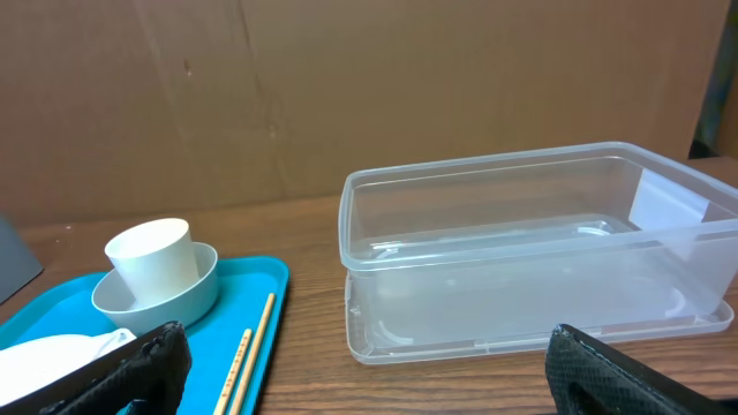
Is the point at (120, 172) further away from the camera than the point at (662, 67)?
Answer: Yes
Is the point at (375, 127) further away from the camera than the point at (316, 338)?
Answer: Yes
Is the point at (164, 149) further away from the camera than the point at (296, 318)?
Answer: Yes
